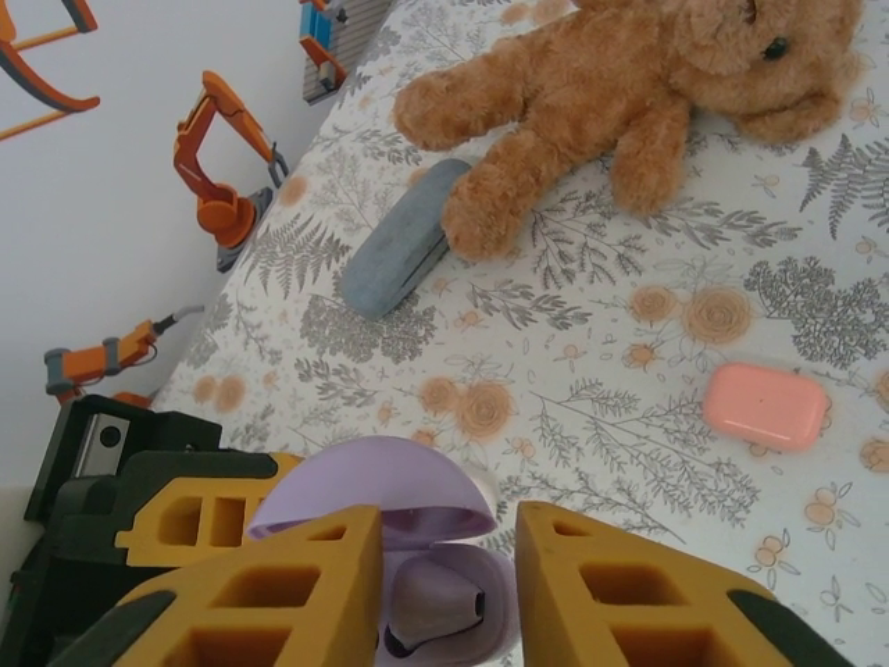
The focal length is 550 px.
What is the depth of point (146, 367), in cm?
66.7
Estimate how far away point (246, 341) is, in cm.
57.2
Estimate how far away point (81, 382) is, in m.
0.61
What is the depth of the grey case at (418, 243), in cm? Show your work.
True span ≈ 6.3 cm
Edges: (385, 215), (438, 260)
Span in the image = √((438 - 385)² + (260 - 215)²) = 70 px
Distance = focal length · true span / span in the image = 550 · 6.3 / 70 = 49.5 cm
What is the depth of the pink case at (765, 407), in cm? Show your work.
True span ≈ 4.5 cm
Edges: (756, 444), (775, 369)
Span in the image = √((775 - 756)² + (444 - 369)²) = 77 px
Distance = focal length · true span / span in the image = 550 · 4.5 / 77 = 32.1 cm
